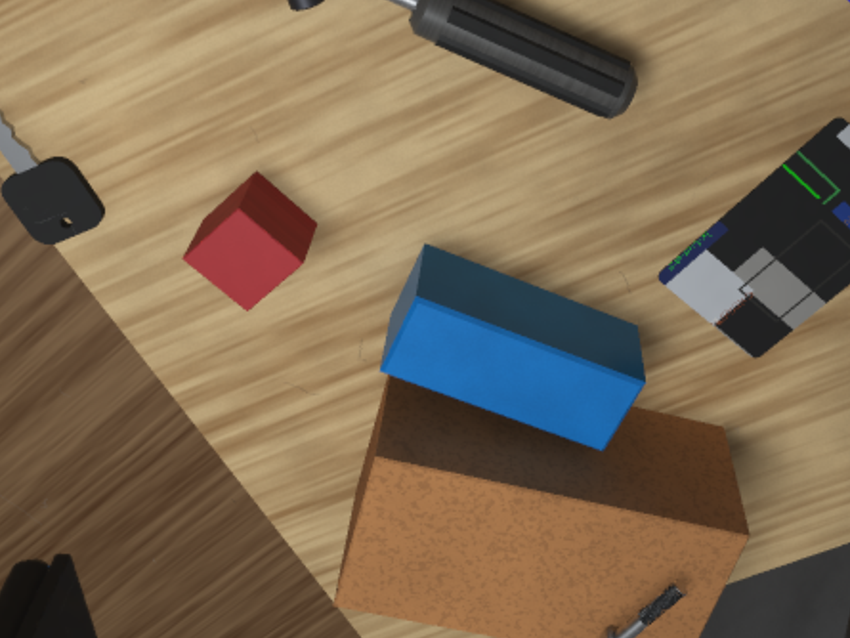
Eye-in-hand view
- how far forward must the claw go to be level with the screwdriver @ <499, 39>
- 22.5 cm
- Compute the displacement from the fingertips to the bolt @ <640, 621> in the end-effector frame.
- Right: 4.0 cm, then down: 21.6 cm, then forward: 16.6 cm
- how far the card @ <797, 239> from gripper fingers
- 28.1 cm
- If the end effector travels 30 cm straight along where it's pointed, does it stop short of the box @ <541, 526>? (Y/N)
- N
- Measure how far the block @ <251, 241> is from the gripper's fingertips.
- 24.5 cm
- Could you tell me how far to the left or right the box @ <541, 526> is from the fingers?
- Right: 0.6 cm
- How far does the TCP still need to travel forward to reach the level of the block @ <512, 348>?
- 20.1 cm
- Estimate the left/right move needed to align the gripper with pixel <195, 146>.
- Left: 11.0 cm
